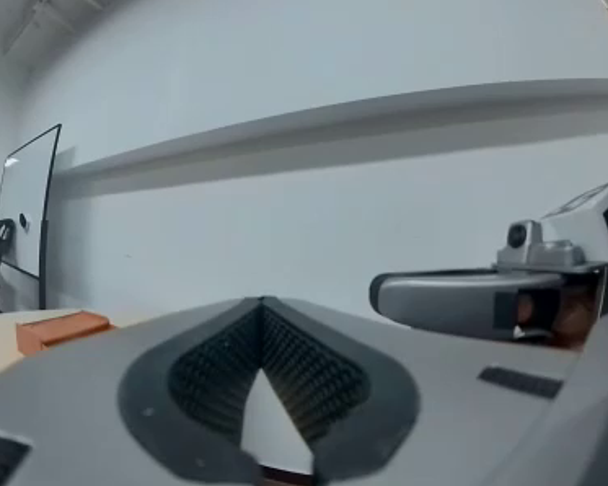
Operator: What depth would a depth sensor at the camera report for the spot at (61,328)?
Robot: 51.1 centimeters
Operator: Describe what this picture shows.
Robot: A close view of a gripper's dark, textured fingers in front of a plain pale wall, with an orange-brown object on a surface at the left, a black-framed board behind it, and another grey mechanical device at the right.
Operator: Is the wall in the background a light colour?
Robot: Yes, it's white or pale grey.
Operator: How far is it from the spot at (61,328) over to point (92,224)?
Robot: 96.2 centimeters
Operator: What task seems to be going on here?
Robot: The gripper's fingertips are closed together at the front, but it isn't clear what task is under way.
